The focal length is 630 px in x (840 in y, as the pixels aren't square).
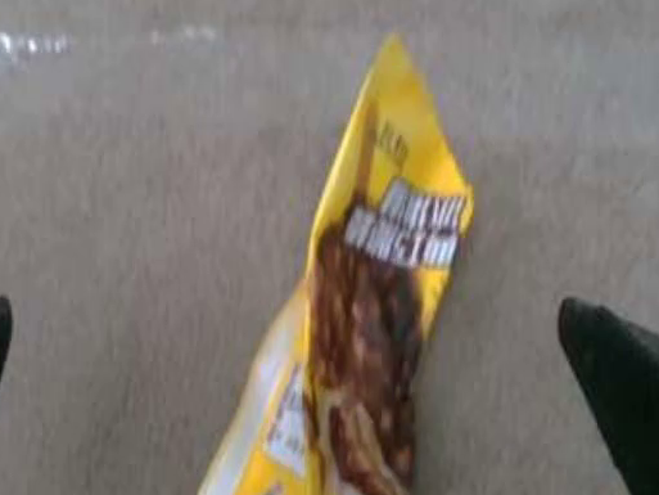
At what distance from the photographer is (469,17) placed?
0.28m

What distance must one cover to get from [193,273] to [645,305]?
16.0 centimetres

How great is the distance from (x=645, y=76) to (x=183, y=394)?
0.20 m

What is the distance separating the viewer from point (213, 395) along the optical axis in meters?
0.22

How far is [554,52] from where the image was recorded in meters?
0.27

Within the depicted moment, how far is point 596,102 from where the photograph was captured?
0.26 m

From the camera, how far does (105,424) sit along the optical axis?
0.22m

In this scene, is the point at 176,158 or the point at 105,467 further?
the point at 176,158

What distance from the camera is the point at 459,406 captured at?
8.65 inches

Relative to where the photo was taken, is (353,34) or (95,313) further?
(353,34)

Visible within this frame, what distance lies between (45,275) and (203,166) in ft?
0.25

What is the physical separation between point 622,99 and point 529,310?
7.7cm

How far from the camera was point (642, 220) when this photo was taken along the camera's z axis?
24.0 cm

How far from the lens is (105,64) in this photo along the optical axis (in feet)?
0.95

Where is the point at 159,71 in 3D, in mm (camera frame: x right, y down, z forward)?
(-79, -61, 286)

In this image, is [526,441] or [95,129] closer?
[526,441]

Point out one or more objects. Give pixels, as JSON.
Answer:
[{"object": "yellow snack wrapper", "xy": [332, 413]}]

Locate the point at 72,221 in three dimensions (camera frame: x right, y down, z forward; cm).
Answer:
(-11.0, -0.8, 25.7)
